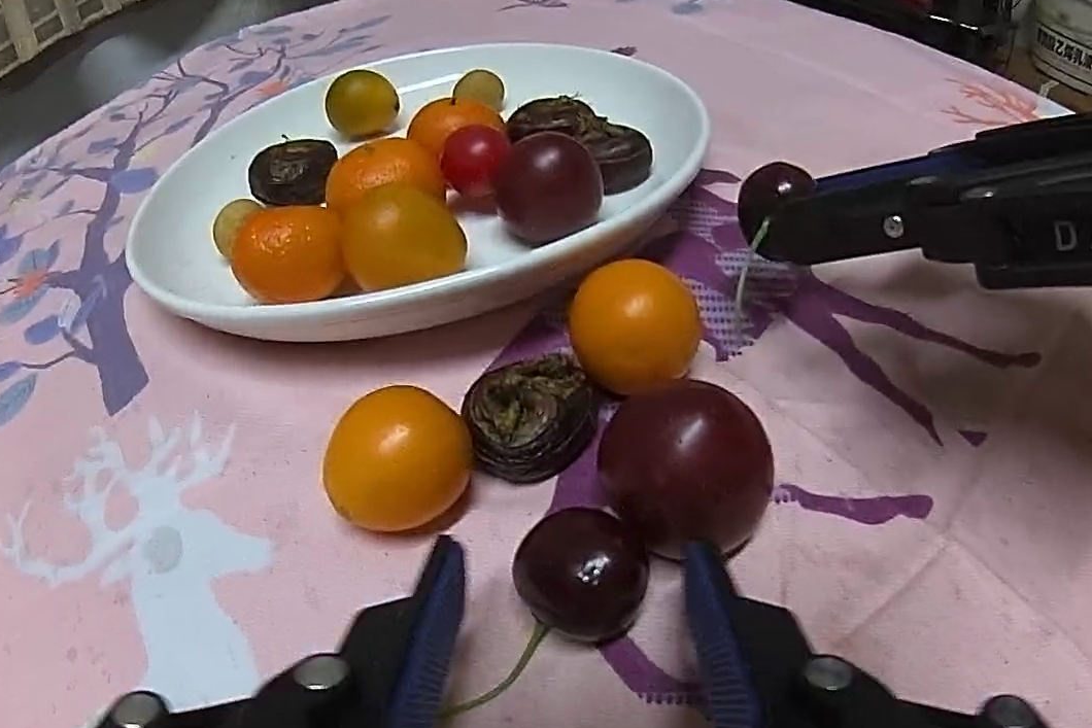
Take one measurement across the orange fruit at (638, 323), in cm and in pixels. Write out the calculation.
True size ≈ 3.5 cm
Edge pixels: (572, 345), (697, 304)
Size in pixels = √((697 − 572)² + (345 − 304)²) = 132 px
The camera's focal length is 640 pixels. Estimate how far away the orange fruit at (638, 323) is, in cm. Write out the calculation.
Depth = focal length × true size ÷ size in pixels = 640 × 3.5 ÷ 132 = 17.0 cm
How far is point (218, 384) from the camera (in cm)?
19.3
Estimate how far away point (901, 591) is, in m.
0.133
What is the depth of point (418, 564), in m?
0.150
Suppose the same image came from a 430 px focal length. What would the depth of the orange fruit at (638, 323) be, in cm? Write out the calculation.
Depth = focal length × true size ÷ size in pixels = 430 × 3.5 ÷ 132 = 11.4 cm
